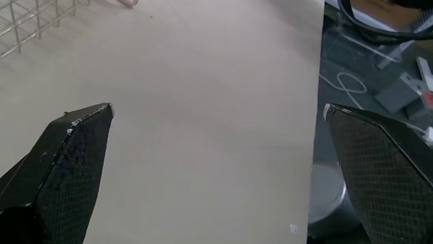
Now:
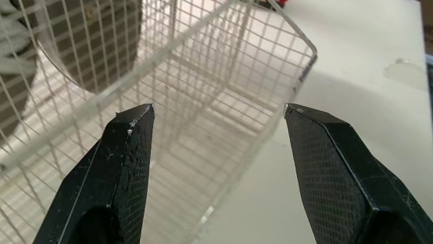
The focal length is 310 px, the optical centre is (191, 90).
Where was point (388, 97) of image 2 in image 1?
out of view
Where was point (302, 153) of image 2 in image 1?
on the gripper
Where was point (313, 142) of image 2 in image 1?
on the gripper
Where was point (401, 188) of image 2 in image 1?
on the gripper
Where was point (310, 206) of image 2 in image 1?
on the gripper
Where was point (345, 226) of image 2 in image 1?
on the gripper
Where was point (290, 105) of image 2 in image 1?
on the gripper
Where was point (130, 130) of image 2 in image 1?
on the gripper
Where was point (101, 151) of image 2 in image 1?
on the gripper
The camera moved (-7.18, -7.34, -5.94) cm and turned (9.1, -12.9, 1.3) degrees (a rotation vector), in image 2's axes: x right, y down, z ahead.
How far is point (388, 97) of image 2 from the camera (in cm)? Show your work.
Same point in image 1: out of view, so can't triangulate
Depth by eye ≈ 38.5 cm
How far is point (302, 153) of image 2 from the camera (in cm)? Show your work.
Same point in image 1: it moves with the camera, so can't triangulate
Depth by eye ≈ 8.8 cm
